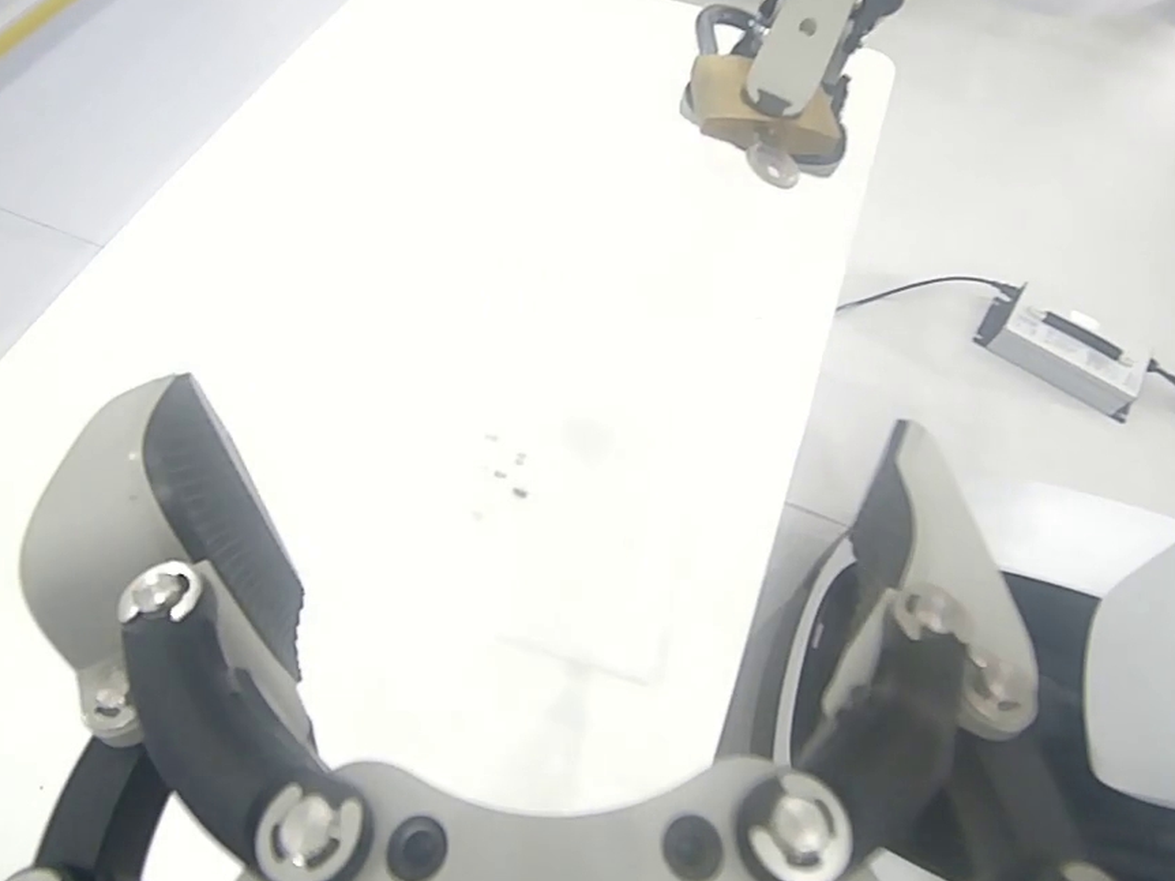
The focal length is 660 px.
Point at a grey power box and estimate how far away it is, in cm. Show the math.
Location: (1053, 345)
Edge pixels: (1047, 381), (1083, 316)
Size in the image = √((1083 - 1047)² + (381 - 316)²) = 74 px
True size ≈ 13.7 cm
Depth = focal length × true size / size in the image = 660 × 13.7 / 74 = 122.2 cm
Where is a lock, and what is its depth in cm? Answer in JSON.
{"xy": [798, 145], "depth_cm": 20.5}
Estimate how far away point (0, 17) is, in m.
1.73
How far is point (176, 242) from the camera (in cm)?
54.0
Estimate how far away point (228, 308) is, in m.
0.51
